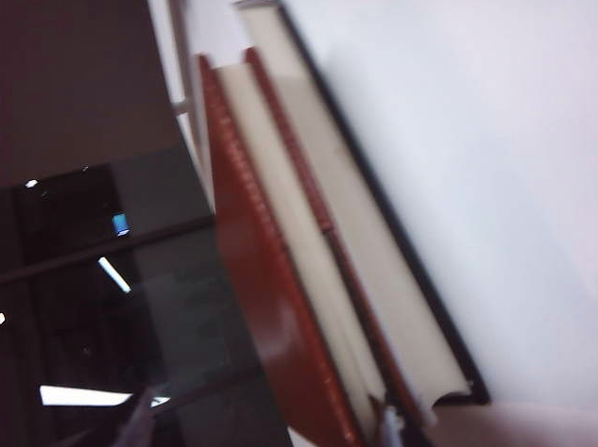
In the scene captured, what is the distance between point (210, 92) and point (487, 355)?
126 millimetres

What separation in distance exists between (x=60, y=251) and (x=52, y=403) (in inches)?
39.32

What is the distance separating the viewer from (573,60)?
7.2 centimetres

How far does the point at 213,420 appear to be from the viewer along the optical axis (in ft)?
8.904

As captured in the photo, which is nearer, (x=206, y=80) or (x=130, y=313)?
(x=206, y=80)

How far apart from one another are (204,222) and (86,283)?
898 millimetres

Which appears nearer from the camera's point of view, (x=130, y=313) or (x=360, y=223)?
(x=360, y=223)

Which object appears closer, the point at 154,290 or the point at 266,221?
the point at 266,221

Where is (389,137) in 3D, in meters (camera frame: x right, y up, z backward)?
(0.029, 0.027, -0.136)

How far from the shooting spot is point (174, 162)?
3276 mm

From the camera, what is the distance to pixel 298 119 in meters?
0.159

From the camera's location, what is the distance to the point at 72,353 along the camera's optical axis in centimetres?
288.2

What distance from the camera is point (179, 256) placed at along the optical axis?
10.030 ft

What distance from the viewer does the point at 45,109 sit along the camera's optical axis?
2.048 feet

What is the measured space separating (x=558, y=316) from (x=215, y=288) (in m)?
3.005

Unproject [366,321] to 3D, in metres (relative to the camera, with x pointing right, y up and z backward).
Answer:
(0.021, -0.030, -0.133)

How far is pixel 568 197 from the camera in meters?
0.082

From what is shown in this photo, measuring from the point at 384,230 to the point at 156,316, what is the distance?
9.918 feet

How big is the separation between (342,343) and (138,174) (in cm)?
335.8

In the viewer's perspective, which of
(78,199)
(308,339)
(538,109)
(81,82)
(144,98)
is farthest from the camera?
(78,199)

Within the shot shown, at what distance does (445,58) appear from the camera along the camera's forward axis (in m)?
0.101

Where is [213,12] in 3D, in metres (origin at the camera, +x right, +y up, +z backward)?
(-0.061, 0.153, -0.313)

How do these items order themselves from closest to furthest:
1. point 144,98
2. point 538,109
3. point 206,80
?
1. point 538,109
2. point 206,80
3. point 144,98
